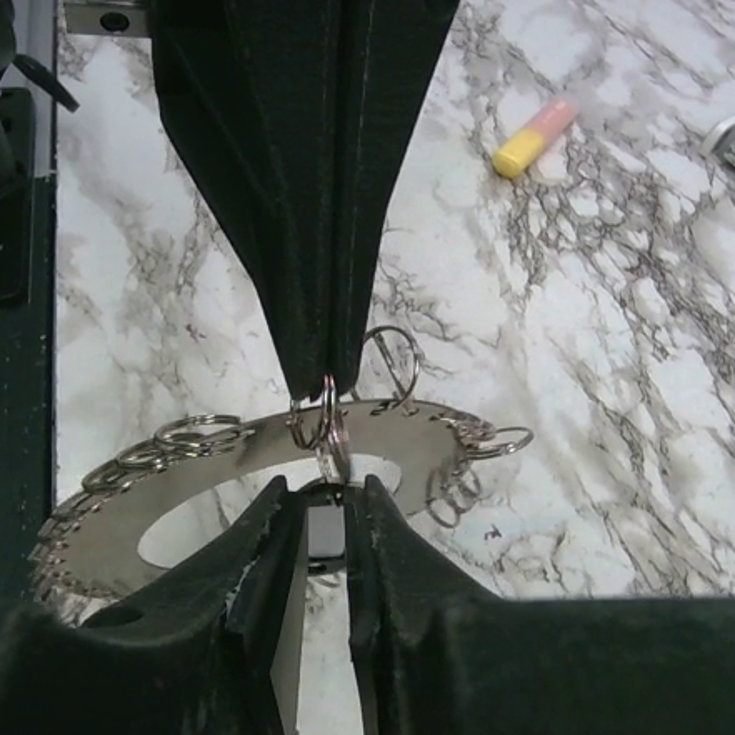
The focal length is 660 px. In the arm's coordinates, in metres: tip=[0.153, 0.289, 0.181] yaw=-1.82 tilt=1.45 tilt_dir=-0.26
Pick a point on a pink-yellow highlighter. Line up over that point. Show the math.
Pink-yellow highlighter: at (515, 157)
Spot straight below the gripper: (326, 490)
Offset right in the picture ≈ 0.137 m
Offset up in the picture ≈ 0.332 m
Picture right, in the arm's axes = (cos(yaw), sin(yaw)) = (cos(-1.82), sin(-1.82)) = (-0.247, -0.969)
Picture up, in the arm's axes = (-sin(yaw), cos(yaw)) = (0.969, -0.247)
Move = offset right × picture right + offset up × picture up = 0.137 × (-0.247, -0.969) + 0.332 × (0.969, -0.247) = (0.288, -0.215) m
New position = tip + move = (0.153, 0.289) + (0.288, -0.215) = (0.441, 0.074) m
Length of the move = √(0.288² + (-0.215)²) = 0.359 m
Lined up already (within 0.02 m)? 0.359 ≥ 0.02, so no
